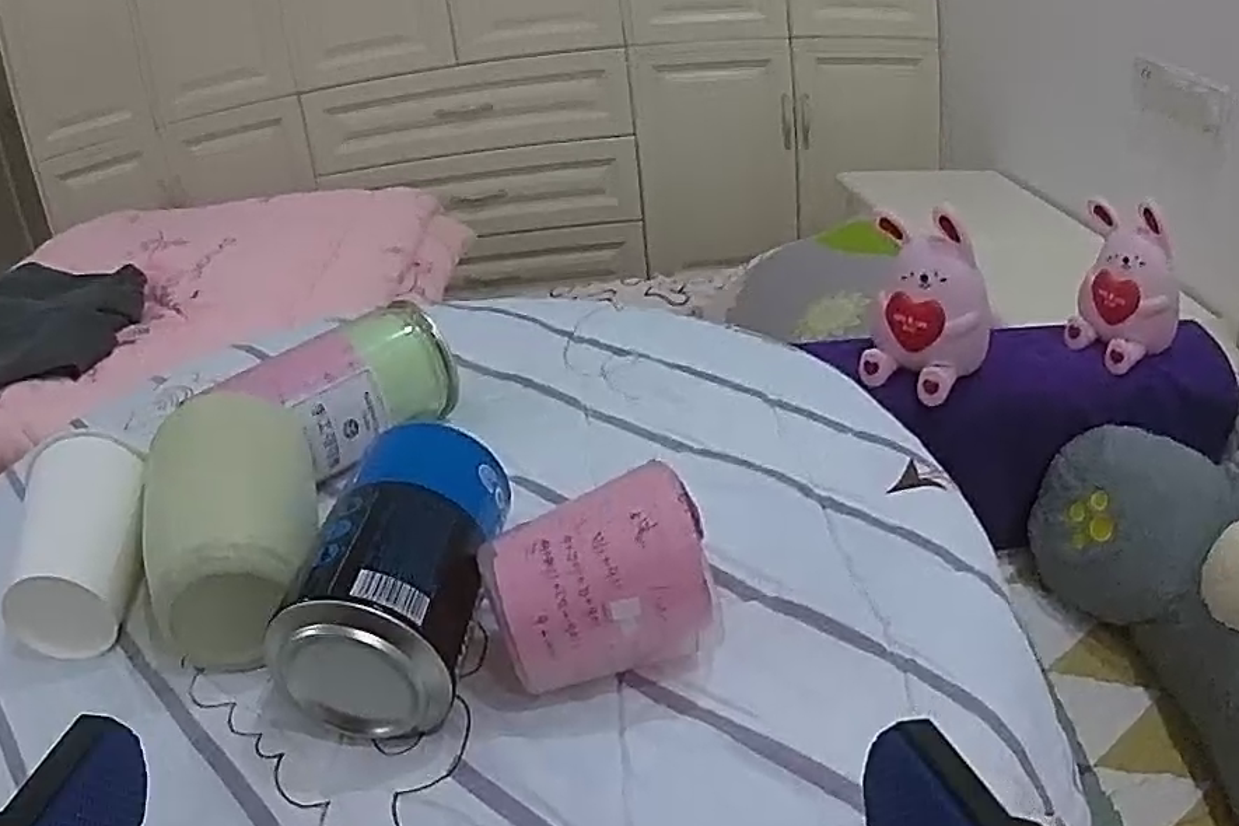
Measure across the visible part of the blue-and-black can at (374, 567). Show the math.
True size ≈ 5.8 cm
Endpoints: (318, 537), (472, 620)
Size in the image = sqrt((472 - 318)^2 + (620 - 537)^2) = 175 px
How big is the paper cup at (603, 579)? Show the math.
True size ≈ 6.6 cm
Endpoints: (497, 613), (702, 548)
Size in the image = sqrt((702 - 497)^2 + (613 - 548)^2) = 215 px
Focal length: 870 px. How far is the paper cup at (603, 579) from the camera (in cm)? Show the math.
Depth = focal length * true size / size in the image = 870 * 6.6 / 215 = 26.7 cm
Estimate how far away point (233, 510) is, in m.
0.316
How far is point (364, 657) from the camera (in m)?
0.261
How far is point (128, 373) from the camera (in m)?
1.032
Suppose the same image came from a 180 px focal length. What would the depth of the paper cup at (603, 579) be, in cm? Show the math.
Depth = focal length * true size / size in the image = 180 * 6.6 / 215 = 5.5 cm
